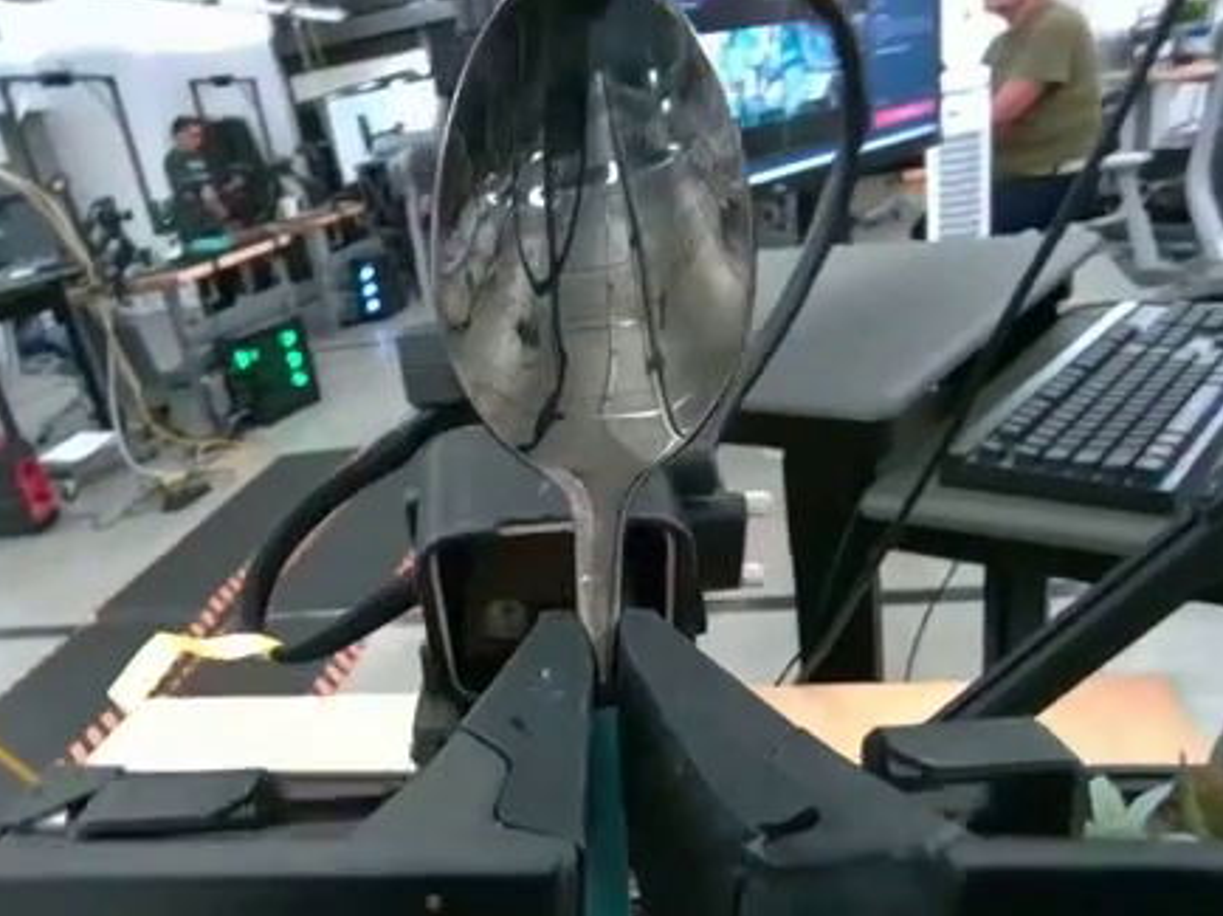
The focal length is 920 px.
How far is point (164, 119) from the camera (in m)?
5.221
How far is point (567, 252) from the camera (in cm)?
10.6
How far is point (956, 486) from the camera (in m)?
0.665
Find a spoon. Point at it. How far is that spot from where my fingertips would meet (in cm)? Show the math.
Where the fingertips would meet: at (608, 667), depth ~ 11.0 cm
Spoon: at (593, 215), depth ~ 10.5 cm
Forward = object depth - fingertip depth = 10.5 - 11.0 = -0.5 cm
Right of the fingertips ~ -0.2 cm
Down from the fingertips ~ -5.3 cm
Distance = sqrt(forward**2 + right**2 + down**2) = sqrt((-0.5)**2 + (-0.2)**2 + (-5.3)**2) = 5.3 cm
